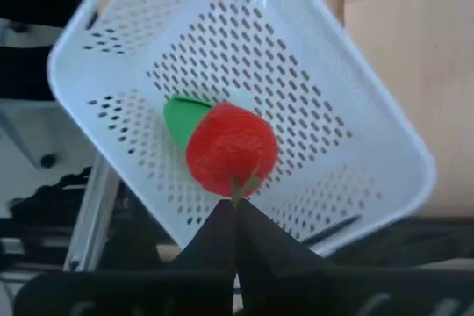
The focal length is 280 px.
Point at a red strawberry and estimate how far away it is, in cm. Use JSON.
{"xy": [232, 148], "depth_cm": 11.4}
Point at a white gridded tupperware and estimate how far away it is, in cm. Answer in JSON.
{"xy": [263, 53], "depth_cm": 21.3}
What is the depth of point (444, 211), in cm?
22.0
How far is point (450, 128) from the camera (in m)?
0.200
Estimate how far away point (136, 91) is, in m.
0.245
